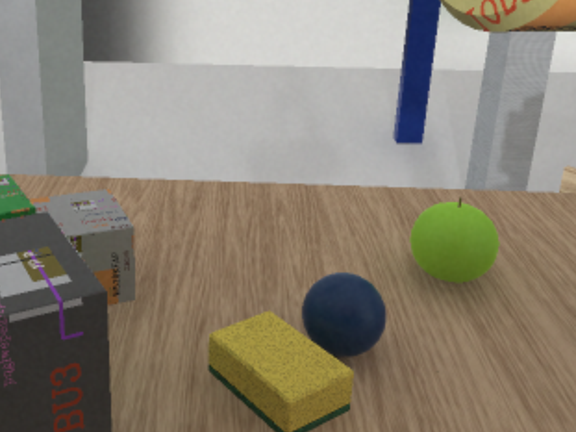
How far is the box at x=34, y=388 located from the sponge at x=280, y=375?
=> 21.0 centimeters
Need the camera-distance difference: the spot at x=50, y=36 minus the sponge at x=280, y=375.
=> 184.1 centimeters
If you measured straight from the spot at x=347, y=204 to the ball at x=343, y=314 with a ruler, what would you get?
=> 32.8 centimeters
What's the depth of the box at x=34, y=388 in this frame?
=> 35.5 centimeters
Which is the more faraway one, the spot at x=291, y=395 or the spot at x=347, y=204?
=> the spot at x=347, y=204
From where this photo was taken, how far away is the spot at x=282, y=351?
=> 55.2 centimeters
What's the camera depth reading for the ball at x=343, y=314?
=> 57.5 centimeters
